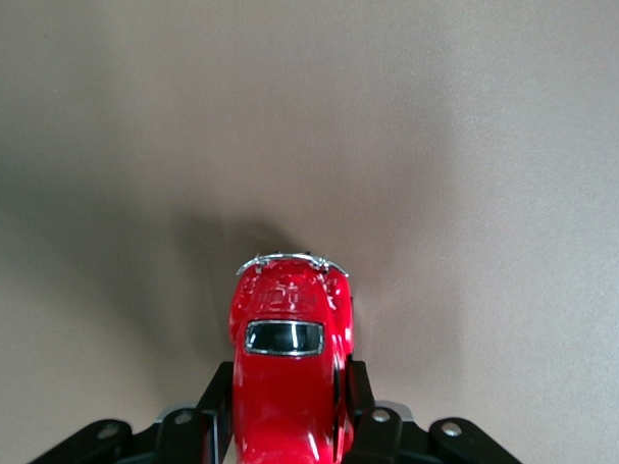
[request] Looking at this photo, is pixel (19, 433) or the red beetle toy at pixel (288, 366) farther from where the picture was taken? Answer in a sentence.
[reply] When pixel (19, 433) and the red beetle toy at pixel (288, 366) are compared by camera distance, the farther is pixel (19, 433).
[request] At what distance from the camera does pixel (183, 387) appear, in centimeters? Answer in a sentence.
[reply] The estimated depth of pixel (183, 387) from the camera is 17.8 cm.
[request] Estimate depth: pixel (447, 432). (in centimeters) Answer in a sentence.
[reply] Looking through the camera, pixel (447, 432) is about 10.4 cm away.
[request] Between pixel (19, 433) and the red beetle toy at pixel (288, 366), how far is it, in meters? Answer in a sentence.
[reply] A string stretched from the red beetle toy at pixel (288, 366) to pixel (19, 433) would measure 0.168 m.
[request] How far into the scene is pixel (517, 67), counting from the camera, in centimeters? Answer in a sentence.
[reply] The distance from the camera to pixel (517, 67) is 12.7 cm.
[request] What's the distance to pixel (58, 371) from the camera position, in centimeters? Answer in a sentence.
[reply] The camera sees pixel (58, 371) at a depth of 18.7 cm.
